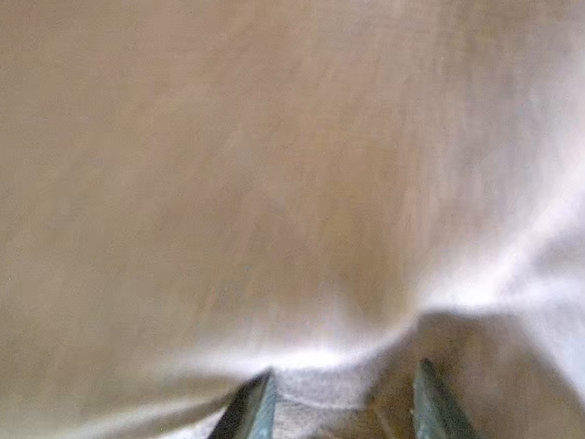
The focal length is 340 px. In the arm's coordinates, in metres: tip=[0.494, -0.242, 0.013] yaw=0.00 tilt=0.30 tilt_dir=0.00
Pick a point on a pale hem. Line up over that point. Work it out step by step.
Pale hem: pixel (315, 392)
Where the gripper would land: (336, 380)
Error right in the image ≈ -0.006 m
Error up in the image ≈ -0.004 m
Image right, in the arm's axes = (cos(yaw), sin(yaw)) = (cos(0.00), sin(0.00)) = (1.000, 0.000)
Image up, in the arm's axes = (-sin(yaw), cos(yaw)) = (0.000, 1.000)
Move = error right × image right + error up × image up = -0.006 × (1.000, 0.000) + (-0.004) × (0.000, 1.000) = (-0.006, -0.004) m
Goal = tip + move = (0.494, -0.242) + (-0.006, -0.004) = (0.488, -0.246) m
Distance to move = √((-0.006)² + (-0.004)²) = 0.007 m
Lined up before the move (within 0.02 m)? 0.007 < 0.02, so yes
